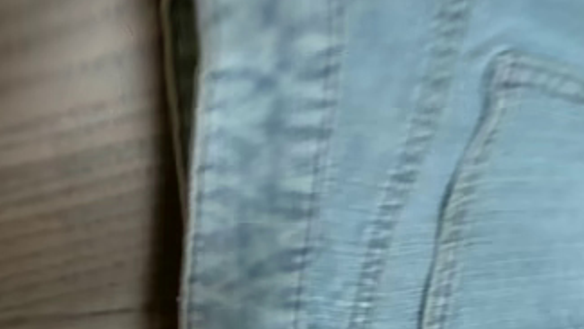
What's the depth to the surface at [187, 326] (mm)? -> Around 185 millimetres.
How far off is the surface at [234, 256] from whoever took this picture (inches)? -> 7.4 inches from the camera.
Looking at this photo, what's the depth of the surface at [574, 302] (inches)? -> 10.6 inches.
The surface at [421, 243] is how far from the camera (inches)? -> 8.8 inches.
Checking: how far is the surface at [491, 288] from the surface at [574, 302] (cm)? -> About 5.5 centimetres apart.
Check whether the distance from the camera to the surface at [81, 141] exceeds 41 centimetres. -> no
